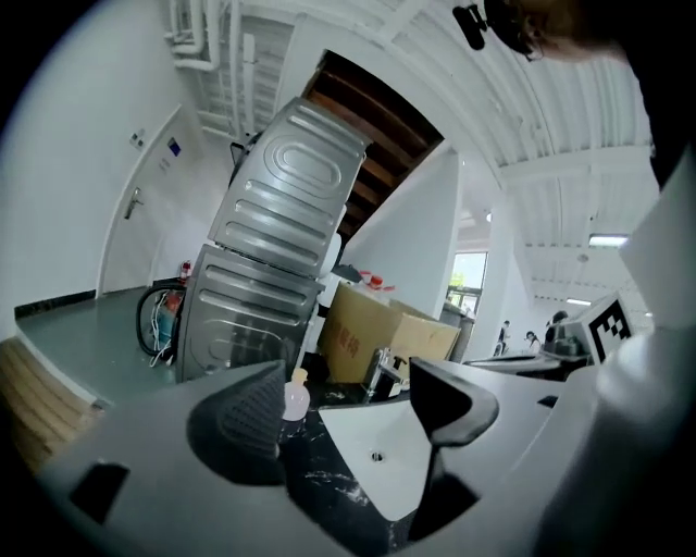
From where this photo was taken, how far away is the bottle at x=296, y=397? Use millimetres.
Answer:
Approximately 291 mm.
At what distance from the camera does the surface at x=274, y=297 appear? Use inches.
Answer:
Approximately 24.5 in.
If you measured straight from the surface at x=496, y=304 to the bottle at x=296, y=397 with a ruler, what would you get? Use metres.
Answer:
1.853 m
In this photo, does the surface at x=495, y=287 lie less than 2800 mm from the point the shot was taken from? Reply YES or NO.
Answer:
YES.
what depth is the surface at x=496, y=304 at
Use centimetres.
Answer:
About 128.3 cm from the camera.
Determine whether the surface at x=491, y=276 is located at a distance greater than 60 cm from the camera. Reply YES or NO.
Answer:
YES.
